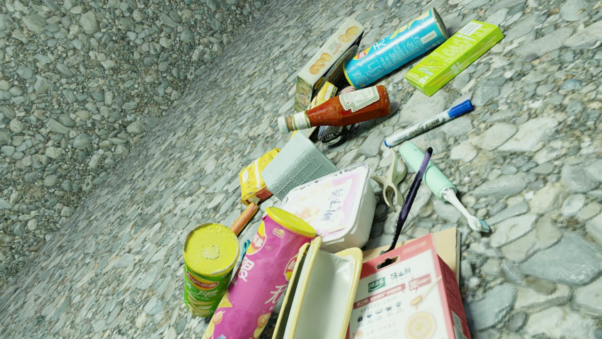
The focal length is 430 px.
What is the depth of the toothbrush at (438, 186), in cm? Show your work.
Edge pixels: (402, 143), (482, 231)
Real size across the line of sight ≈ 15.5 cm
Size in the image = √((482 - 402)² + (231 - 143)²) = 119 px
Depth = focal length × real size / size in the image = 430 × 15.5 / 119 = 56.0 cm
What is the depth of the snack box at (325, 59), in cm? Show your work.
Edge pixels: (364, 28), (294, 106)
Real size across the line of sight ≈ 23.8 cm
Size in the image = √((364 - 294)² + (106 - 28)²) = 105 px
Depth = focal length × real size / size in the image = 430 × 23.8 / 105 = 97.5 cm
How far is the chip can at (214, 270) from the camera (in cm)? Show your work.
Edge pixels: (222, 225), (192, 313)
Real size across the line of sight ≈ 13.6 cm
Size in the image = √((222 - 192)² + (313 - 225)²) = 93 px
Depth = focal length × real size / size in the image = 430 × 13.6 / 93 = 62.9 cm
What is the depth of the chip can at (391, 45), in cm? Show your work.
Edge pixels: (346, 79), (442, 21)
Real size across the line of sight ≈ 23.0 cm
Size in the image = √((442 - 346)² + (79 - 21)²) = 112 px
Depth = focal length × real size / size in the image = 430 × 23.0 / 112 = 88.3 cm
